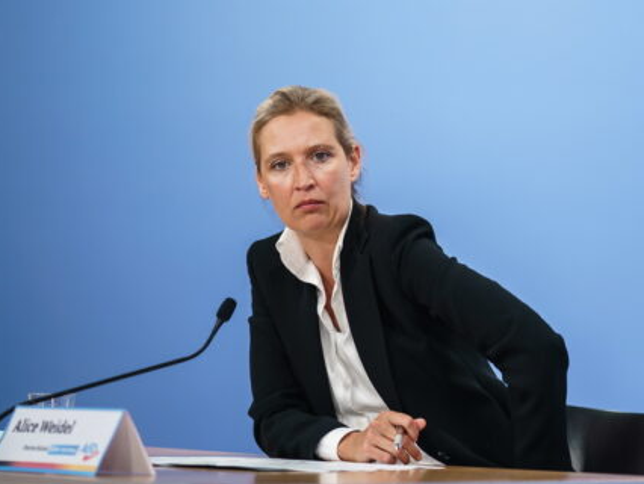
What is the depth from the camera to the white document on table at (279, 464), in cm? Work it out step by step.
Opposite edges: (150, 461), (440, 468)
Physical span across the view ≈ 38.4 cm
Apparent span = √((440 - 150)² + (468 - 461)²) = 290 px
Focal length ≈ 3810 px
Distance = focal length · physical span / apparent span = 3810 · 38.4 / 290 = 504.5 cm
